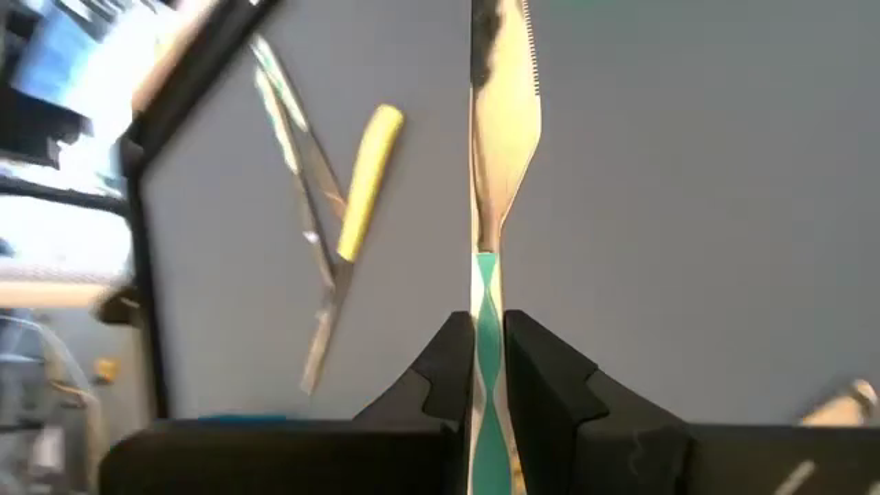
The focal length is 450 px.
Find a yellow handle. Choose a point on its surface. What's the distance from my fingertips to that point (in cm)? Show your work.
Where the fingertips would meet: pixel (485, 329), depth: about 11.0 cm
Yellow handle: pixel (382, 128), depth: about 30.3 cm
Forward = object depth - fingertip depth = 30.3 - 11.0 = 19.3 cm
Right of the fingertips: about -5.2 cm
Down from the fingertips: about -10.3 cm
Distance = sqrt(forward^2 + right^2 + down^2) = sqrt(19.3^2 + (-5.2)^2 + (-10.3)^2) = 22.5 cm
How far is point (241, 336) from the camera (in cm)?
39.2
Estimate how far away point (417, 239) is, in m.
0.29
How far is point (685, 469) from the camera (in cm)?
3.7
